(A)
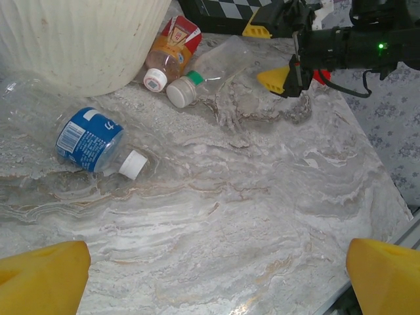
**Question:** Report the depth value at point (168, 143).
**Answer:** ~14.7 inches

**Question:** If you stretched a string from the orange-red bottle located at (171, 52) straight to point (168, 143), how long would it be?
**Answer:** ~5.1 inches

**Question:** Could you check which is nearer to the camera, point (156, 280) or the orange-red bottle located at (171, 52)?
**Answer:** Point (156, 280)

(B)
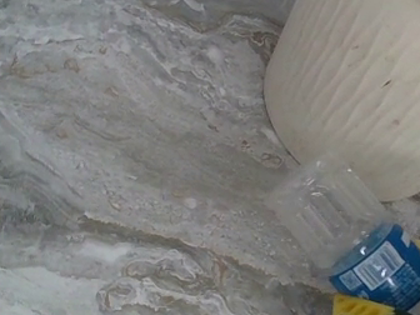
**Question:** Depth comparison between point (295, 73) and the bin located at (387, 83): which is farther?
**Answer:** Point (295, 73)

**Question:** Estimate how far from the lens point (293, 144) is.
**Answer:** ~18.2 inches

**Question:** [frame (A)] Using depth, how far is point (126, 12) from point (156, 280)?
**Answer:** ~11.2 inches

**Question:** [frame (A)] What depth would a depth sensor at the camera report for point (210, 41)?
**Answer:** ~19.7 inches

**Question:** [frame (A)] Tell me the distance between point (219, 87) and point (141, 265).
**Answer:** ~11.2 inches

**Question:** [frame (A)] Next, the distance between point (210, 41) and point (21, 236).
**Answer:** ~17.1 inches

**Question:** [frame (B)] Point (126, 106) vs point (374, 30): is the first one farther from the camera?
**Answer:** Yes

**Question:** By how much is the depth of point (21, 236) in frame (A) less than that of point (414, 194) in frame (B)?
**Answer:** 9.1 inches

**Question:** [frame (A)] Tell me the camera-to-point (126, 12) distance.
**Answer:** ~9.3 inches

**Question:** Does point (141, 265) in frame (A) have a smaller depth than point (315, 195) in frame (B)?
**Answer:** Yes

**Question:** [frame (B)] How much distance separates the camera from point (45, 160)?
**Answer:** ~16.2 inches

